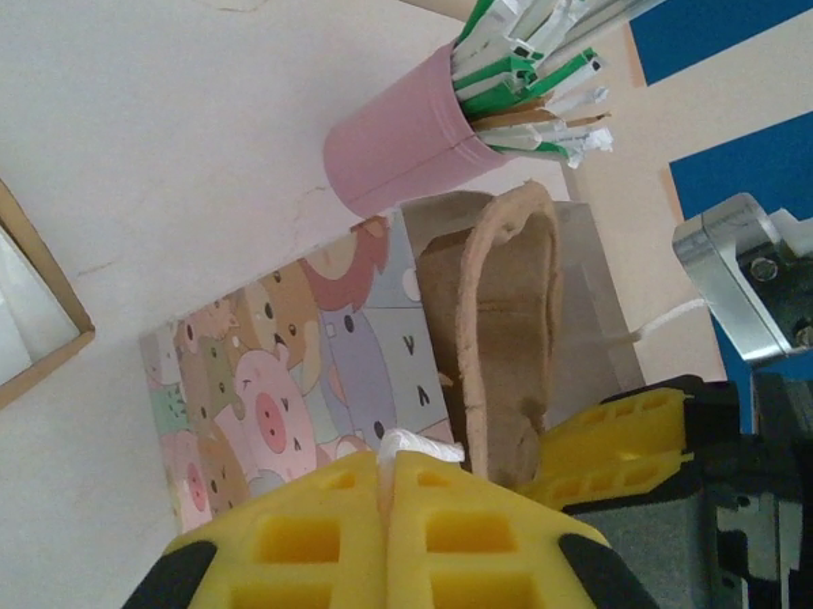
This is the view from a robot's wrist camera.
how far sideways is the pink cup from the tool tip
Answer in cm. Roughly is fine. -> right by 2
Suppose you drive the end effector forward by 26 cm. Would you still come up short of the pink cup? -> yes
